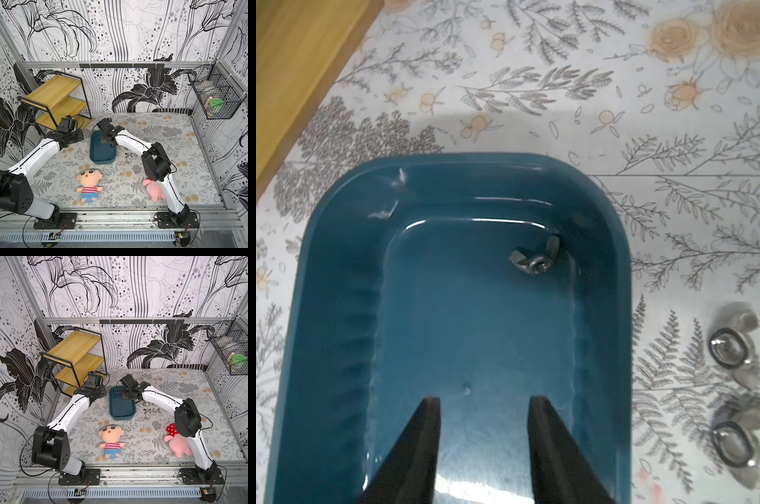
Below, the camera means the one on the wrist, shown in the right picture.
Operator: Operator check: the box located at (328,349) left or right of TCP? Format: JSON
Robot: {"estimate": "left"}
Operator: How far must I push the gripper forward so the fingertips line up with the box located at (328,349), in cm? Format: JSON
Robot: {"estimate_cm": 6.2}
